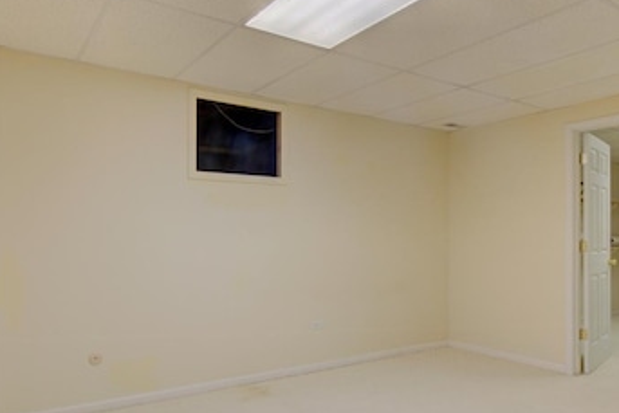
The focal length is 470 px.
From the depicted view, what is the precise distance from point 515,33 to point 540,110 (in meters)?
1.97

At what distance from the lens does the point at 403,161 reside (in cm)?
494

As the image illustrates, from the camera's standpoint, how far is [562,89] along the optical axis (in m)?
3.70

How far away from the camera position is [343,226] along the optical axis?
176 inches

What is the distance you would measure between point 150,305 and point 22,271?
0.86 m

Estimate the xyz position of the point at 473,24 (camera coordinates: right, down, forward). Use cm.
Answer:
(88, -97, 257)

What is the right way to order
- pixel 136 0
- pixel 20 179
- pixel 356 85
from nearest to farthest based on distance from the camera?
1. pixel 136 0
2. pixel 20 179
3. pixel 356 85

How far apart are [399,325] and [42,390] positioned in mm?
3236

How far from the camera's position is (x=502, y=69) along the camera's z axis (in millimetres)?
3268

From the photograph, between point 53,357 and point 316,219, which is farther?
point 316,219

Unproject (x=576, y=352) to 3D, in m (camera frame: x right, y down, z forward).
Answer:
(2.38, 1.31, 4.10)

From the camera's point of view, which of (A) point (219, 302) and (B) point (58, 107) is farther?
(A) point (219, 302)

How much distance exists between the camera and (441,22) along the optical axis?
2550mm

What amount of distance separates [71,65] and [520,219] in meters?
4.05

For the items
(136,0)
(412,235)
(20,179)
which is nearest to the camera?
(136,0)

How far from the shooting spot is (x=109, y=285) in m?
3.27

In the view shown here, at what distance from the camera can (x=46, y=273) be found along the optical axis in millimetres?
3059

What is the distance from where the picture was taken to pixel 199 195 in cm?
367

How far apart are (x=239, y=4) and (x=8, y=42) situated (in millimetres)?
1568

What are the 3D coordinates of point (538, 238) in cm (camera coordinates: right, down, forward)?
(215, 31, 438)

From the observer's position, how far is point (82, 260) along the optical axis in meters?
3.18

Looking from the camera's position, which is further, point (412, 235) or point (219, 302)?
point (412, 235)

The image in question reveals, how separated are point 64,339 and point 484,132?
4277 millimetres
